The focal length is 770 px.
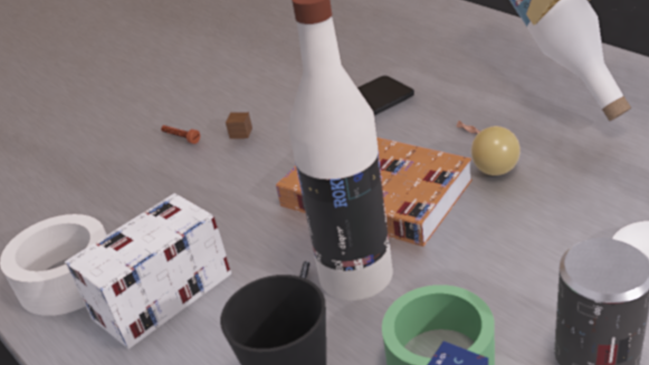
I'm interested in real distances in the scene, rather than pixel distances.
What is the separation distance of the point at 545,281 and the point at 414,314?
145mm

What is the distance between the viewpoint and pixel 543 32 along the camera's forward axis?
90.0 centimetres

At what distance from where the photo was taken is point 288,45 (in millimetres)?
1241

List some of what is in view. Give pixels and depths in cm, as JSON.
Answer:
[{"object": "cup", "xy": [274, 325], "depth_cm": 67.7}, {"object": "bolt", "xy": [189, 135], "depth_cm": 102.6}, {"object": "bottle", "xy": [337, 162], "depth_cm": 65.9}]

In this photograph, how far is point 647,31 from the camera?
8.207ft

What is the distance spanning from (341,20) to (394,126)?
35.3cm

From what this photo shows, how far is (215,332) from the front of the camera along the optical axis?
751 millimetres

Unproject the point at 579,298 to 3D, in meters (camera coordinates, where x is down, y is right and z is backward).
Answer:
(0.090, 0.198, -0.579)

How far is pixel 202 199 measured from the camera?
0.933 meters

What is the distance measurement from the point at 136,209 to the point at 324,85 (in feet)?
1.274

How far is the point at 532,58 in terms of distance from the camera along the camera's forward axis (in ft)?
3.609

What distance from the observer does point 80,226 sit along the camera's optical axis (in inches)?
33.26

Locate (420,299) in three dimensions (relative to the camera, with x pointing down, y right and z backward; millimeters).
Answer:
(106, 86, -683)

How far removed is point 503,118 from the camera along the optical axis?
0.982 metres
